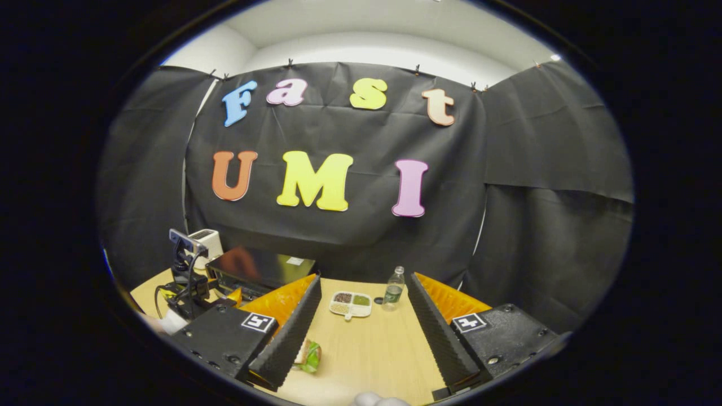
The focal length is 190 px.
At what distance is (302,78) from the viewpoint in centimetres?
71.6

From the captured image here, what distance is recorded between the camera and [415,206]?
0.791m

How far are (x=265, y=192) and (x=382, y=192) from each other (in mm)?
549

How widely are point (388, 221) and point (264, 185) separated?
61.5cm

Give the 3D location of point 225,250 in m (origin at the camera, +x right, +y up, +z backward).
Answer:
(-0.743, -0.269, -0.738)

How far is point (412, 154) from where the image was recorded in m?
0.780

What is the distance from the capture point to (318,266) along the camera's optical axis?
2.624ft

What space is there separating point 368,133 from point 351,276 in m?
0.763

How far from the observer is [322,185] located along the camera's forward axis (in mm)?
784

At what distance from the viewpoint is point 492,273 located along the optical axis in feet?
2.044

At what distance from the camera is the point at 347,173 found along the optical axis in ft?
2.567

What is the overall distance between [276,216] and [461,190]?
903 mm

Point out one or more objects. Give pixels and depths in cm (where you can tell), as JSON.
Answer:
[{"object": "green-wrapped food", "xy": [309, 356]}, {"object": "compartment dish", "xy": [351, 303], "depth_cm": 56.6}]

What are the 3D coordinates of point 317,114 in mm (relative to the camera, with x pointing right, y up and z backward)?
(-218, 505, -750)

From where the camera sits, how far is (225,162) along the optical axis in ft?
2.388
